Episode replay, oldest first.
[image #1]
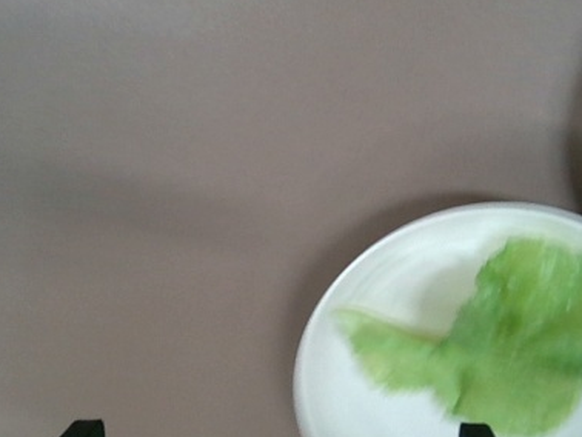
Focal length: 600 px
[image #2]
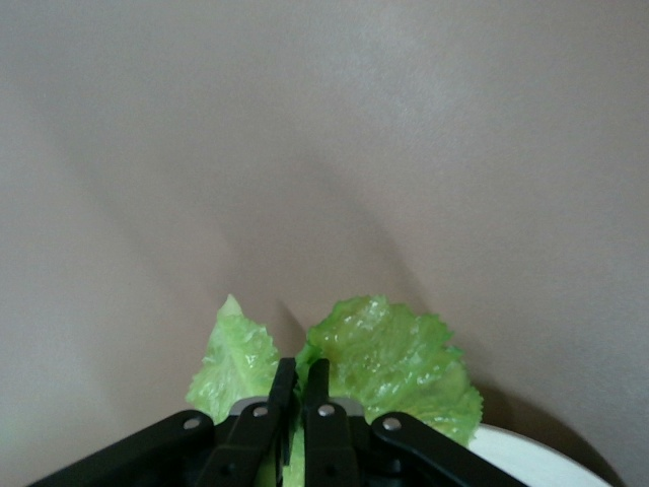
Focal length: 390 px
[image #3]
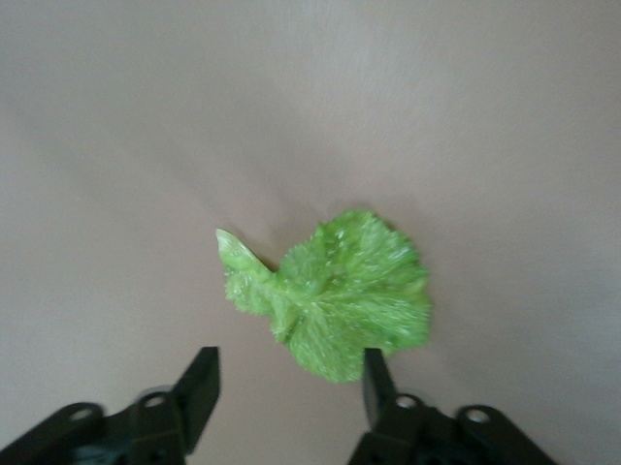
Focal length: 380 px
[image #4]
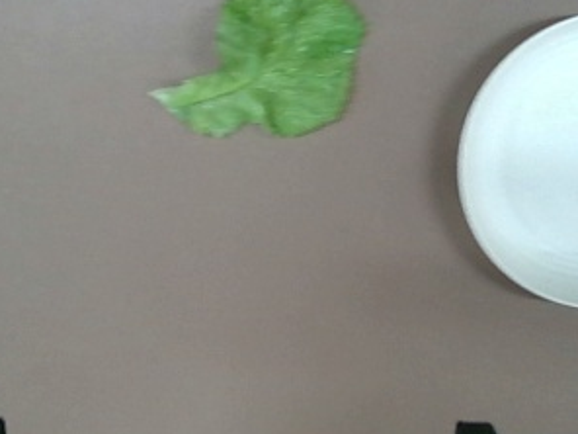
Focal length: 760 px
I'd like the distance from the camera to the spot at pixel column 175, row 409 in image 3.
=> About 11.0 cm
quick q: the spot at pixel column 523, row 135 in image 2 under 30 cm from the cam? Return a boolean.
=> True
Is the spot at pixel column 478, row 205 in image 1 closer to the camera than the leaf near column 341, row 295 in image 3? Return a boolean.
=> False
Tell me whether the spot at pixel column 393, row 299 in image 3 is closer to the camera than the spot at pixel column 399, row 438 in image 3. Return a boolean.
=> False
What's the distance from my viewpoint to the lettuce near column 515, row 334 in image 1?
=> About 34.4 cm
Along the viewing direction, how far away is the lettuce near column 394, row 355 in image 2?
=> About 16.5 cm
